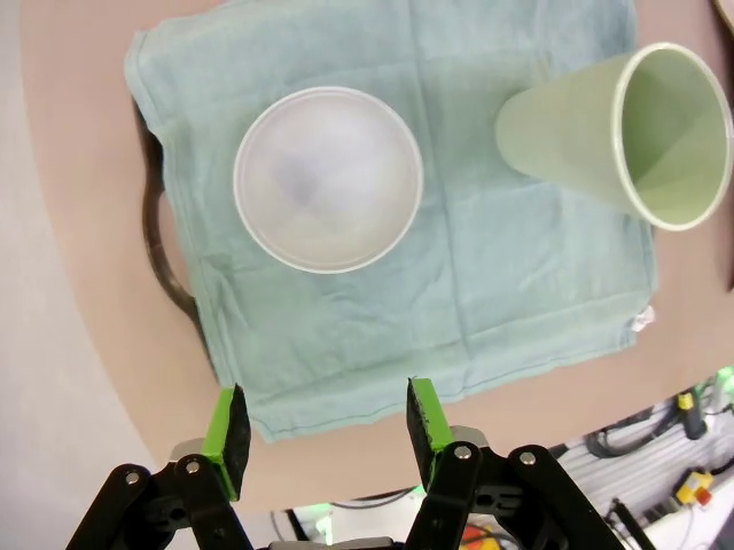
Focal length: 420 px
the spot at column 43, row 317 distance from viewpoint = 1.191 metres
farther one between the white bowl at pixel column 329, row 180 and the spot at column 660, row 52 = the white bowl at pixel column 329, row 180
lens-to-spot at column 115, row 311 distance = 0.322 metres
